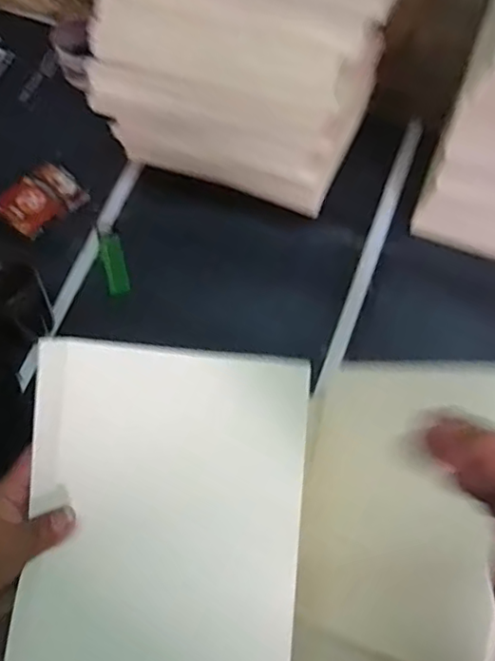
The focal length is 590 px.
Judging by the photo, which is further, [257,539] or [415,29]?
[415,29]

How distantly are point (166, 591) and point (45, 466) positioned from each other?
115 mm

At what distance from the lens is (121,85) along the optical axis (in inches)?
21.96

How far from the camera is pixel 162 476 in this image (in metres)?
0.383

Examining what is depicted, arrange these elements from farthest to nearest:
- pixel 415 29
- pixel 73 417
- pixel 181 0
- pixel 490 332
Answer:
1. pixel 415 29
2. pixel 490 332
3. pixel 181 0
4. pixel 73 417

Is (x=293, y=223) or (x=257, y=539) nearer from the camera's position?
(x=257, y=539)

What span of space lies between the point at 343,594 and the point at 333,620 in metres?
0.021

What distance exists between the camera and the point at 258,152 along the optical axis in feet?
1.854

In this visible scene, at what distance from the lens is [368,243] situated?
2.145 ft

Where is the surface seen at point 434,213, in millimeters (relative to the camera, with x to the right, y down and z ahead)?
(181, -111, 613)

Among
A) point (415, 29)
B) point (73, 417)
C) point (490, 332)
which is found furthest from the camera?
point (415, 29)

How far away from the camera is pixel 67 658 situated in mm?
350

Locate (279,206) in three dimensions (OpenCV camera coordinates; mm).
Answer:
(32, -125, 631)

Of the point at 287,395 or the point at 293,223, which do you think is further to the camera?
the point at 293,223

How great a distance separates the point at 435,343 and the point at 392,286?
74 mm

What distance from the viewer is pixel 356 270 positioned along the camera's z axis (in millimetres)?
634

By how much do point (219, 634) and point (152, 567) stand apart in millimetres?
60

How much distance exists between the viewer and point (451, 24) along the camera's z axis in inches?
24.75

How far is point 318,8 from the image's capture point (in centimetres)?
49.0

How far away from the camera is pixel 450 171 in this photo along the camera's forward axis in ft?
1.860

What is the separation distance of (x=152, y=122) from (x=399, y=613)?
478mm

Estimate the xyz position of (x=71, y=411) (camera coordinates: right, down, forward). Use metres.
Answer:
(-0.117, 0.054, 0.382)

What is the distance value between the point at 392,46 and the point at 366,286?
25.3 centimetres
